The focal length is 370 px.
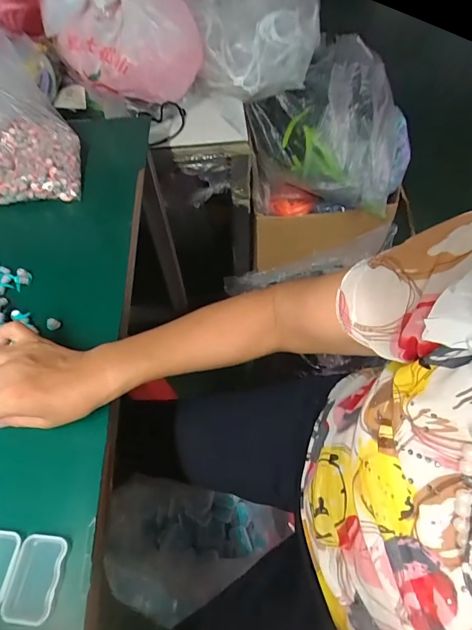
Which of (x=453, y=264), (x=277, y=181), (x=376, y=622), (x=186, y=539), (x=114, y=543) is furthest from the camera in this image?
(x=277, y=181)

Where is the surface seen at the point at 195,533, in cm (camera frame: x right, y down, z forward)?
(-8.0, 43.3, 73.6)

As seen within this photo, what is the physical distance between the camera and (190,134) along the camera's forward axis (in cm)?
83.6

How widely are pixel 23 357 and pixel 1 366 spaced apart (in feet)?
0.068

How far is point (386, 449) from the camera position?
0.964ft

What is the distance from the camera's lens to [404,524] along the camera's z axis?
0.271 m

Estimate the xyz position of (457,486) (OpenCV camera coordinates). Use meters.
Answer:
(0.141, 0.109, 0.236)

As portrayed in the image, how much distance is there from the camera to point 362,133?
0.851 m

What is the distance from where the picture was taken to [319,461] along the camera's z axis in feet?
1.313

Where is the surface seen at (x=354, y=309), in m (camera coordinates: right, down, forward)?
(0.094, -0.004, 0.297)

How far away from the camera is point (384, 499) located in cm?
28.5

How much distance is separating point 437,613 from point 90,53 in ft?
2.731

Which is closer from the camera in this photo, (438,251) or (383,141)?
(438,251)

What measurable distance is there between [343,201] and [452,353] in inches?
30.34

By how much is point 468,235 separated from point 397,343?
0.287 feet

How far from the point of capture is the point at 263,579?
475 millimetres

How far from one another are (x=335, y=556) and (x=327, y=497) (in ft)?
0.162

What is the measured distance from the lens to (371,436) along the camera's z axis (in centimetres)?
31.2

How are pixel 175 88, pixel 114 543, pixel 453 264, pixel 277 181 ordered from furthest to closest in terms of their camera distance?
pixel 277 181 > pixel 175 88 > pixel 114 543 > pixel 453 264

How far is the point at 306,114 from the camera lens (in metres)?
0.818

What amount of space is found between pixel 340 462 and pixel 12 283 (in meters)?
0.428

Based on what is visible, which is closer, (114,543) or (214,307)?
(214,307)

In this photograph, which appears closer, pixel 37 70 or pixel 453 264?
pixel 453 264
